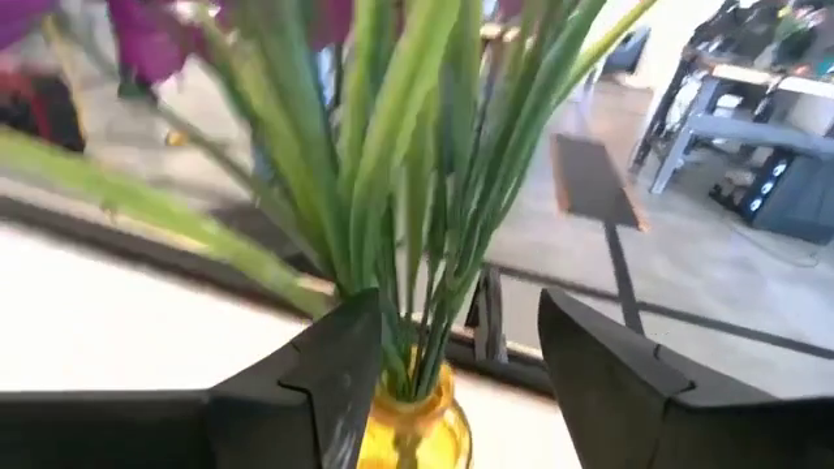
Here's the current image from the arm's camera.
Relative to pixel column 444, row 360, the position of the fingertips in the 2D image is higher.
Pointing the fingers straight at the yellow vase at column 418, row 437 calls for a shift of 0.5 in to the left and 2.4 in down.
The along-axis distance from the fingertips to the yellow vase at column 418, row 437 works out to 0.6 in.
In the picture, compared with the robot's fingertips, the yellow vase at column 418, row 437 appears lower.
